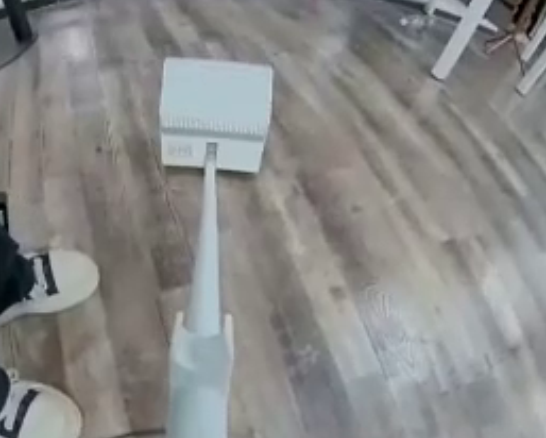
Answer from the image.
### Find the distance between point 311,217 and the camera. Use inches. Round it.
31

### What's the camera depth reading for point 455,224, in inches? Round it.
37

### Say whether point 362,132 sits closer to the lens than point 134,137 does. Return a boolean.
False

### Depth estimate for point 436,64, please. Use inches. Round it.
60

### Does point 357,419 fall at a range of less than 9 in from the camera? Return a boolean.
False

